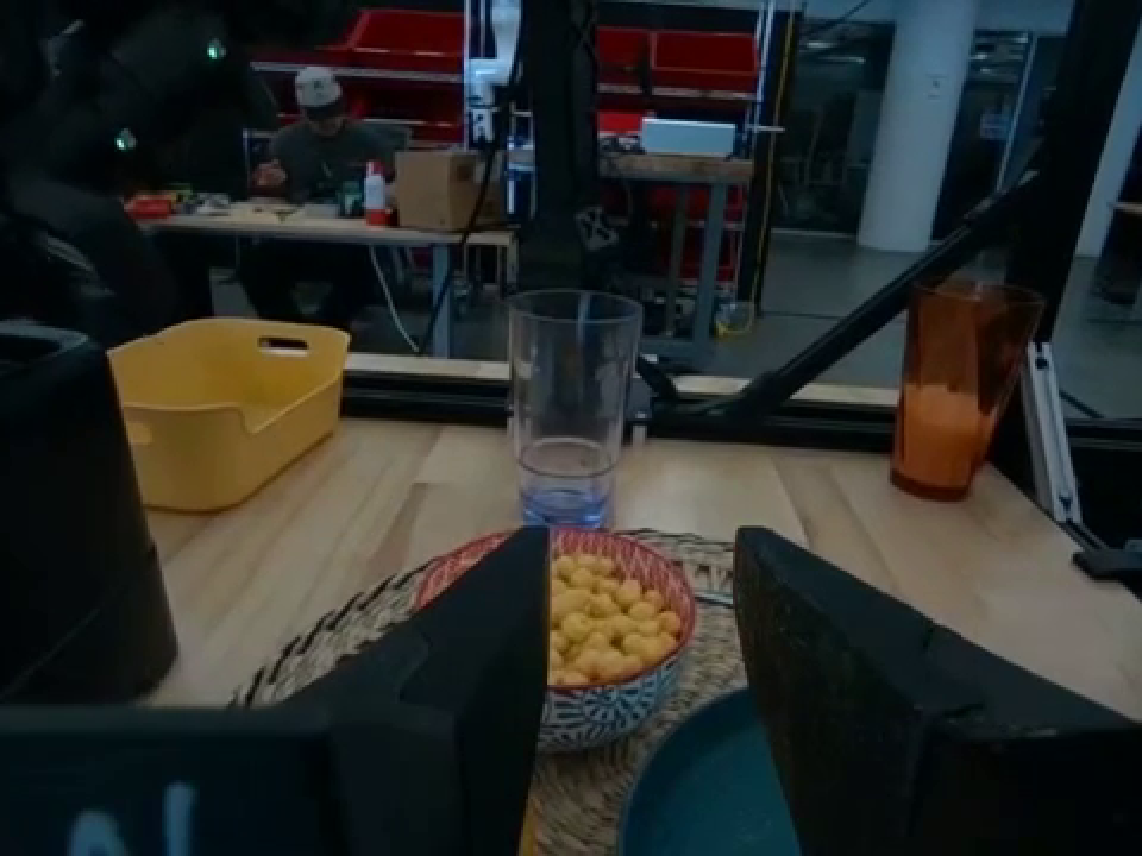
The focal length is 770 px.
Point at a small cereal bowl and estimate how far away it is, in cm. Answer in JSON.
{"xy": [586, 640], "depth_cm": 30.4}
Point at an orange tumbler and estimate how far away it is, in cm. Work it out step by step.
Location: (955, 386)
Opposite edges: (902, 371), (1008, 405)
Apparent size = √((1008 − 902)² + (405 − 371)²) = 111 px
Physical size ≈ 7.9 cm
Distance from the camera = focal length × physical size ÷ apparent size = 770 × 7.9 ÷ 111 = 54.8 cm
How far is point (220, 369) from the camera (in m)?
0.644
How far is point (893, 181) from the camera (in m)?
4.704
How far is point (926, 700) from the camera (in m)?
0.061
